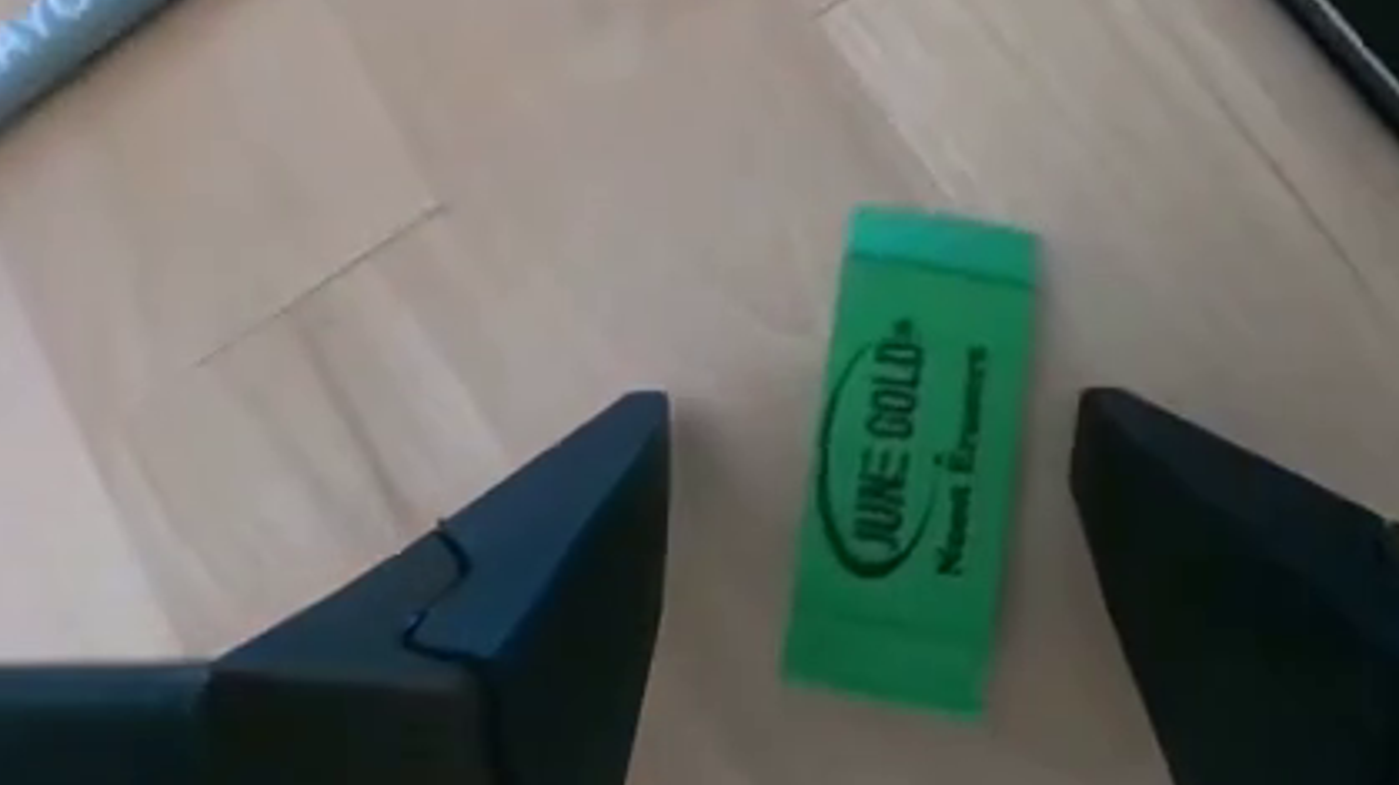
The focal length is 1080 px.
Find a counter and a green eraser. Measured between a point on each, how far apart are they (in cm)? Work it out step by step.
Counter: at (539, 45), depth ≈ 11.7 cm
Green eraser: at (916, 459), depth ≈ 10.2 cm
Difference in the image plane ≈ 5.7 cm
Depth difference = 11.7 - 10.2 = 1.5 cm
Distance = sqrt(difference in the image plane^2 + depth difference^2) = sqrt(5.7^2 + 1.5^2) = 5.9 cm
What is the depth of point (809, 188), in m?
0.11
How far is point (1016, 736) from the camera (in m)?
0.10
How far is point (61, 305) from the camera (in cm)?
11.4
